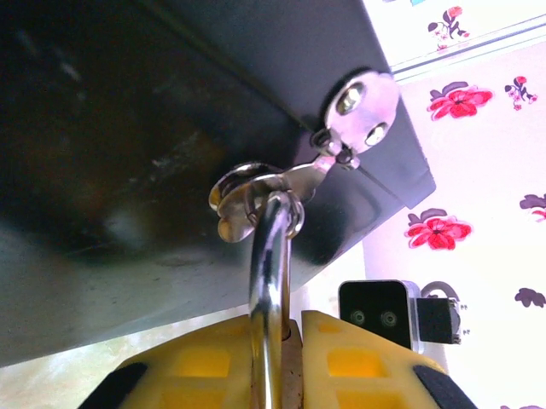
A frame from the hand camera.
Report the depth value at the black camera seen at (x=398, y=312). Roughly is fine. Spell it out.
eighteen centimetres
